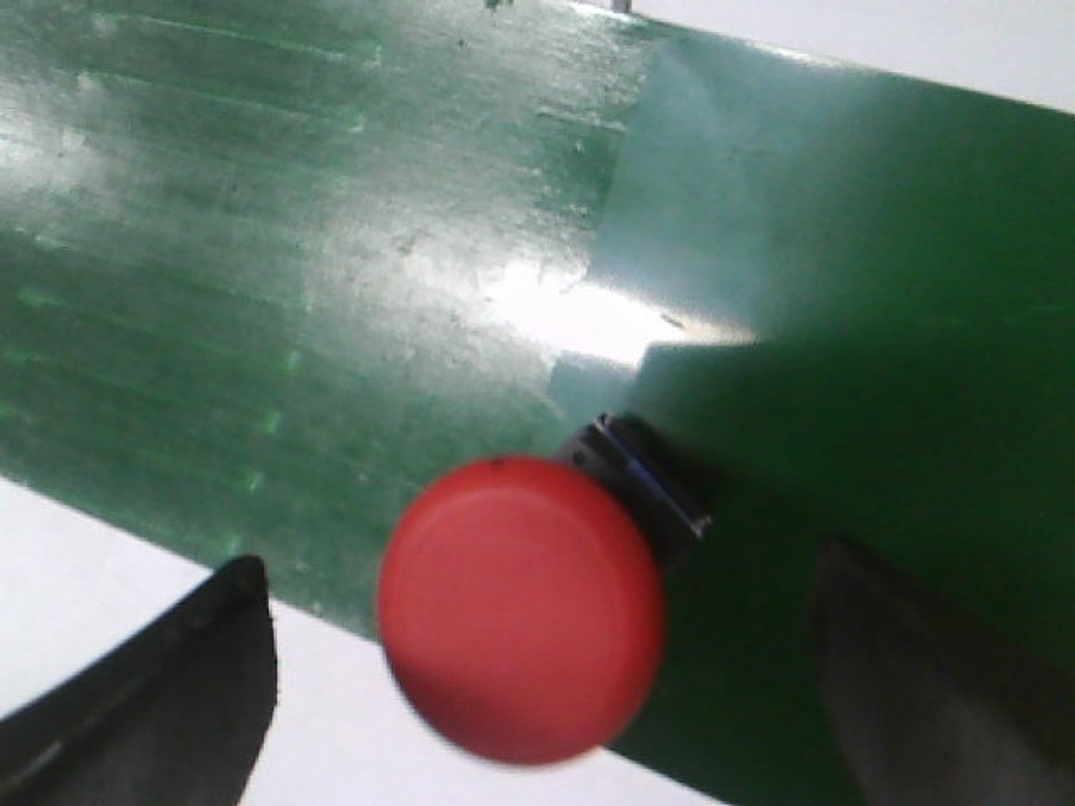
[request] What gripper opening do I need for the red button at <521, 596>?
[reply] 1.4 in
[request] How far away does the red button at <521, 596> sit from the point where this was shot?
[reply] 4.0 in
